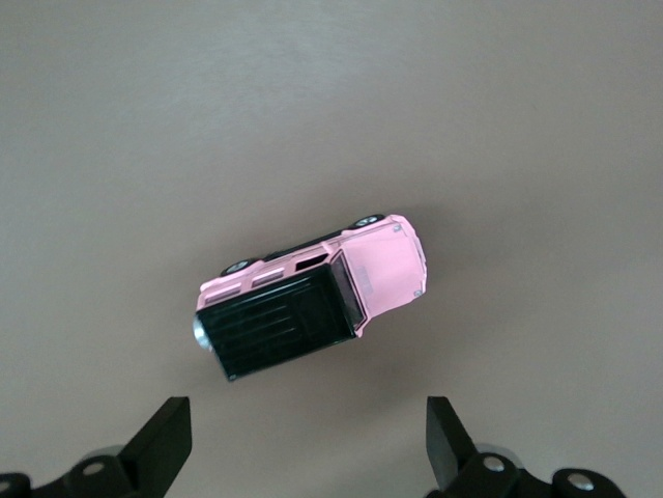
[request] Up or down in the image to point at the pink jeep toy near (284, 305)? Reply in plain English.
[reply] For the jaws to point directly at the pink jeep toy near (284, 305), the camera frame direction is up.
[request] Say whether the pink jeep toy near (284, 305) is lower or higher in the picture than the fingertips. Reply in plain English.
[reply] In the picture, the pink jeep toy near (284, 305) appears higher than the fingertips.
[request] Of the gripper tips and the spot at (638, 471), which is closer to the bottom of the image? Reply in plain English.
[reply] The spot at (638, 471) is closer to the bottom edge than the gripper tips.
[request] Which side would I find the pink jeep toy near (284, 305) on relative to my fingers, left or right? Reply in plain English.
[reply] For alignment with the pink jeep toy near (284, 305), the direction of travel is left.
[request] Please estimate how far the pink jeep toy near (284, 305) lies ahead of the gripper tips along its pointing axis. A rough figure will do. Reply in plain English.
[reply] The remaining forward travel before the fingers are even with the pink jeep toy near (284, 305) is 3cm.
